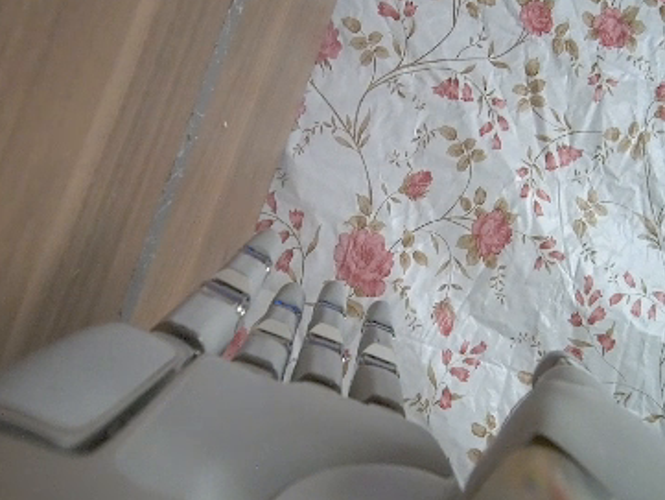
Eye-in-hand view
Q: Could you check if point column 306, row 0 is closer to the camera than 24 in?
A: yep
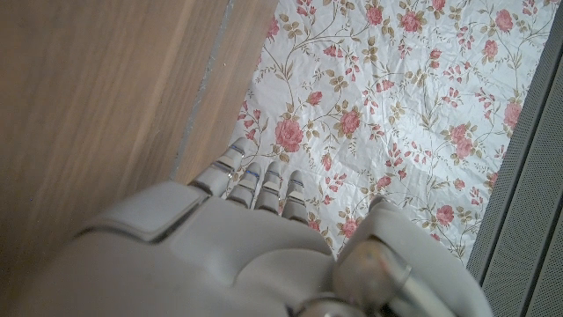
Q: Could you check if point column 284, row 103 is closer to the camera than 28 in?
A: yep
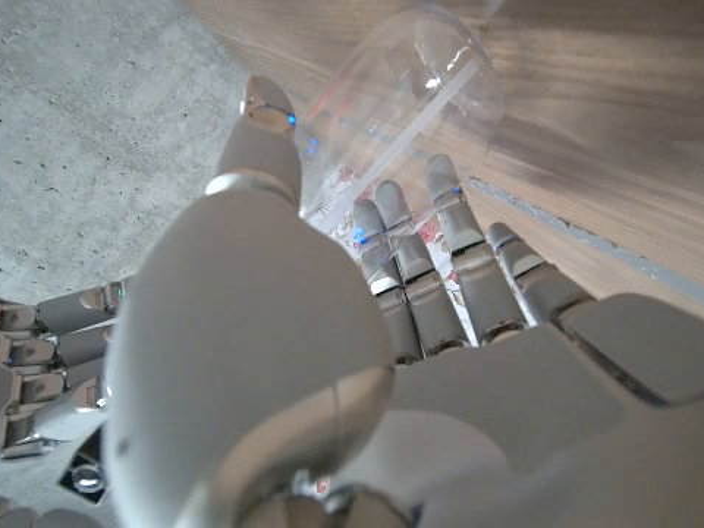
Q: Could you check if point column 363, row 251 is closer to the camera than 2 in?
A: nope
